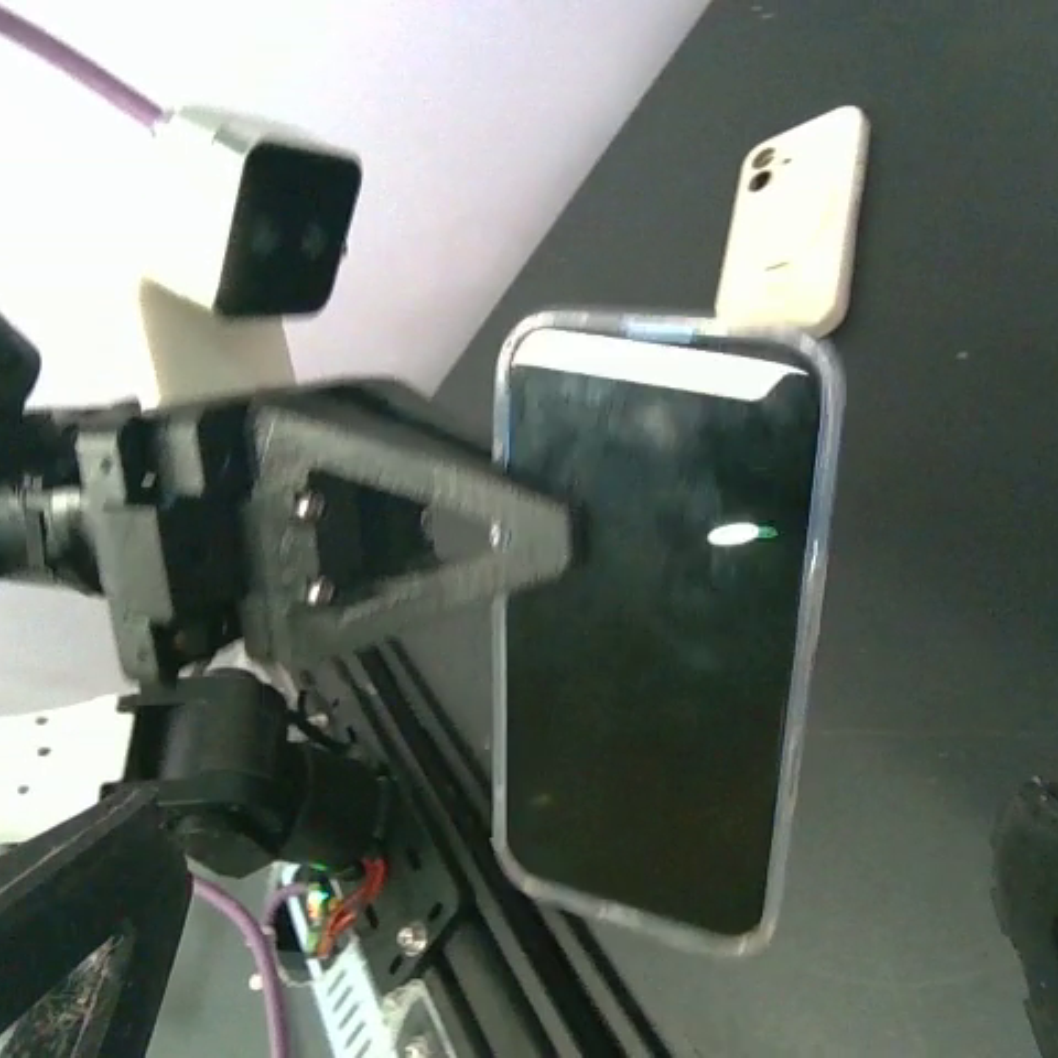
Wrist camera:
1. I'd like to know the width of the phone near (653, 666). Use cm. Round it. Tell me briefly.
In reality, the phone near (653, 666) is 7 centimeters wide.
